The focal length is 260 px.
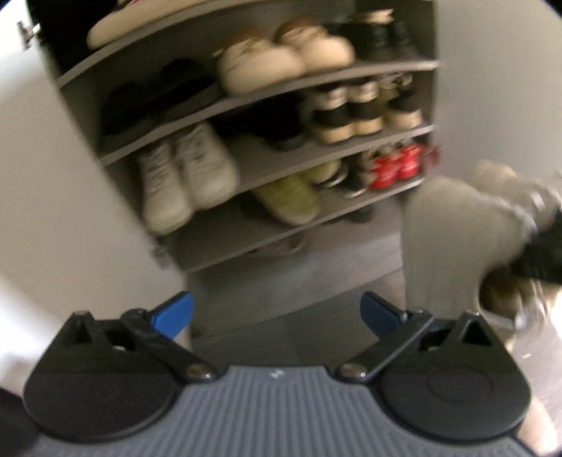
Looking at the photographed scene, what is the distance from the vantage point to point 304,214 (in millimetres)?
614

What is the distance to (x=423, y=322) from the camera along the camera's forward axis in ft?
0.262

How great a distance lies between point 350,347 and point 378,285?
0.683 ft

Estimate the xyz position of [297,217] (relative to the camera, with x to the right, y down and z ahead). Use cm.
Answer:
(3.9, -4.8, 60.8)

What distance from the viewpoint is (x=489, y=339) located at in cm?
6.1

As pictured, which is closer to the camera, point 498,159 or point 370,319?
point 370,319

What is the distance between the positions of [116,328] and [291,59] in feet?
1.348

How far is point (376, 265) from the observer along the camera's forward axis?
72.4cm

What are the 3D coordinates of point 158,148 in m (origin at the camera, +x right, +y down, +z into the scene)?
(-0.230, -0.169, 0.436)

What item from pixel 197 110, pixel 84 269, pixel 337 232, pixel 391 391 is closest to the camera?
pixel 391 391

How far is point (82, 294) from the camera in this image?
26.3cm

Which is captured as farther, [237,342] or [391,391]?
[237,342]

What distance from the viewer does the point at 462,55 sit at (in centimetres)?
32.7

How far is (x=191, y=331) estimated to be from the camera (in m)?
0.669

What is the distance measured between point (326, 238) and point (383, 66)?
537 mm

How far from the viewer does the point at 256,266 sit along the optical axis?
0.776 metres

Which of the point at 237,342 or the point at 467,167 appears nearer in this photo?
the point at 467,167

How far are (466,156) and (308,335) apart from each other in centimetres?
56.8

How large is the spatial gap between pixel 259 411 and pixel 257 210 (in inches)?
26.10

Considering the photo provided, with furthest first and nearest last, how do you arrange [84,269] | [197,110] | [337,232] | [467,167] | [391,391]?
1. [337,232]
2. [467,167]
3. [197,110]
4. [84,269]
5. [391,391]

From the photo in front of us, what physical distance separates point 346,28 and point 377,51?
91mm

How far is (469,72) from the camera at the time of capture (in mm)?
340

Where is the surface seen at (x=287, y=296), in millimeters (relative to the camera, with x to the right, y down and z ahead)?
(18, 155, 690)
